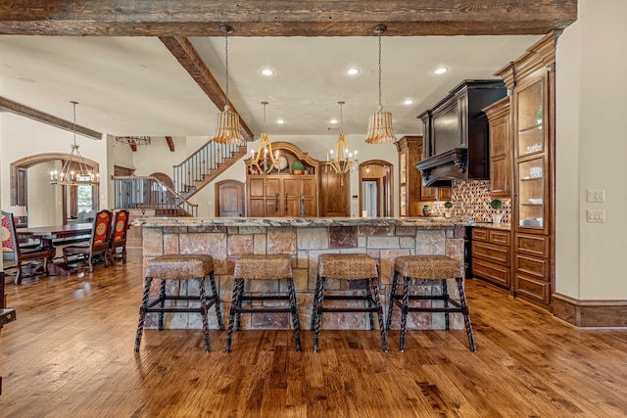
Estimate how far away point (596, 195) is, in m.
2.812
